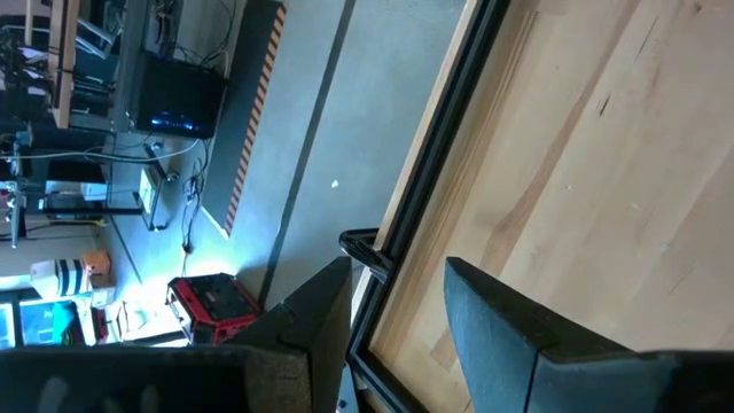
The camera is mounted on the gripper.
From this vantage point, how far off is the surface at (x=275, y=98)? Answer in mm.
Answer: ~2156mm
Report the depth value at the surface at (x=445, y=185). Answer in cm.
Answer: ~36.2cm
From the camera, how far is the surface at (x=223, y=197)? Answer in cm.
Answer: ~258.7cm
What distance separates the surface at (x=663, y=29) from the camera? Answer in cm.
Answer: ~24.6cm
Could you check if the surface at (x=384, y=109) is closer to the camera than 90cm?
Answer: no
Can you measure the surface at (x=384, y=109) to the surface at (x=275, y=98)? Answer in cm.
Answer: ~87.9cm
